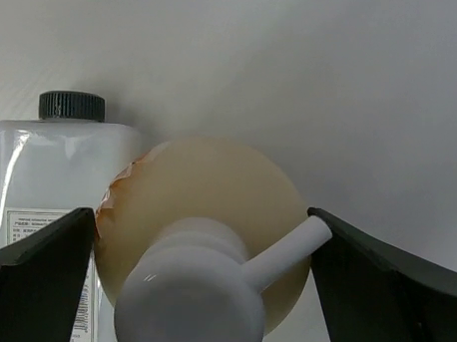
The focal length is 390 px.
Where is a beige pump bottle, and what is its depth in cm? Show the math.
Pixel: (198, 186)
Opposite edges: (107, 192), (278, 323)
Span in pixels = sqrt((278 - 107)**2 + (323 - 192)**2) = 215 px
Actual span ~ 7.0 cm
Depth = focal length * actual span / span in pixels = 390 * 7.0 / 215 = 12.7 cm
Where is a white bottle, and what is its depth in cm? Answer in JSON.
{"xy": [48, 171], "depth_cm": 20.1}
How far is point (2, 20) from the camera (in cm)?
24.2
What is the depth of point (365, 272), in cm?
9.4
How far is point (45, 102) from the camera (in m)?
0.208
